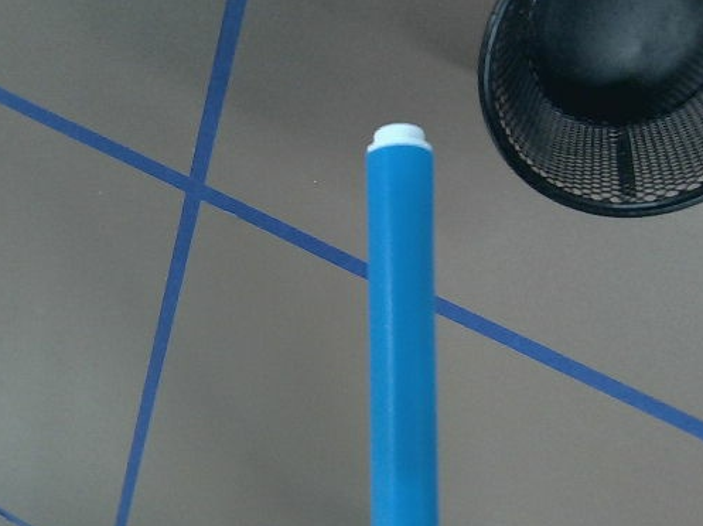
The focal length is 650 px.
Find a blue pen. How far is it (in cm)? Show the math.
Position in the image: (399, 156)
Endpoints: (371, 367), (435, 366)
Apparent size = sqrt((435 - 371)^2 + (367 - 366)^2) = 64 px
True size: about 1.4 cm
Distance from the camera = focal length * true size / apparent size = 650 * 1.4 / 64 = 14.2 cm
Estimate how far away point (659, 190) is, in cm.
20.9
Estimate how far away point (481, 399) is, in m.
0.372
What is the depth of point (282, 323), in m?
0.395
